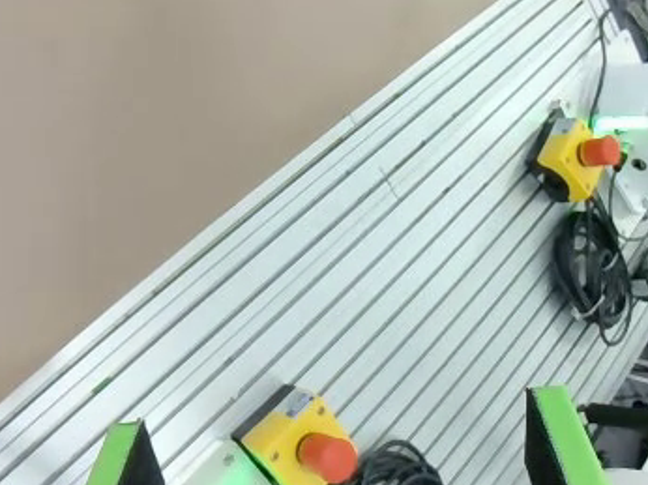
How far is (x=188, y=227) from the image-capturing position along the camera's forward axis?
0.426 metres

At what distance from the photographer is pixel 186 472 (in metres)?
0.572

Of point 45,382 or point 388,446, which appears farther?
point 388,446

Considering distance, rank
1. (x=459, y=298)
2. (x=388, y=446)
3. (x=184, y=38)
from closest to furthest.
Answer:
(x=184, y=38)
(x=388, y=446)
(x=459, y=298)

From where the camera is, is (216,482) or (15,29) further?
(216,482)

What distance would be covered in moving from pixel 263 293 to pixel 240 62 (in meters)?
0.240

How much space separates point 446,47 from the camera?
74.4 centimetres

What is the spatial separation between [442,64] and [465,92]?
0.045 meters

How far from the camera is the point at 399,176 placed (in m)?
0.706

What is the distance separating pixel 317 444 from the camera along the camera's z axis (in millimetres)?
548

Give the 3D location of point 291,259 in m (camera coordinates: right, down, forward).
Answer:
(-0.030, 0.016, 0.633)

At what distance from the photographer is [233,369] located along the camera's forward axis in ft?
1.968

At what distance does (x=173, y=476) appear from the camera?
564 mm

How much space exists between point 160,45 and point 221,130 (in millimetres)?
69

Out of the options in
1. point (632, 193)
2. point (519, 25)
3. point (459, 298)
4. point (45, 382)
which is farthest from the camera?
point (632, 193)

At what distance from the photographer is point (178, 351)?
0.571 meters

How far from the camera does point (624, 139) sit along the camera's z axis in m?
0.853

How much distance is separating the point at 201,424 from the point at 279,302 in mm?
133

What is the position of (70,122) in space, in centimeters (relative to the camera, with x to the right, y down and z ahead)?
(-15.1, -7.1, 38.2)

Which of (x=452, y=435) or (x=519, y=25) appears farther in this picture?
(x=519, y=25)

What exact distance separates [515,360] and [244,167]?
0.504 m

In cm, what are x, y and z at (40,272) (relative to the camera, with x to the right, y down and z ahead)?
(-16.5, 1.8, 37.3)

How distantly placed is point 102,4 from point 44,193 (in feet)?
0.404
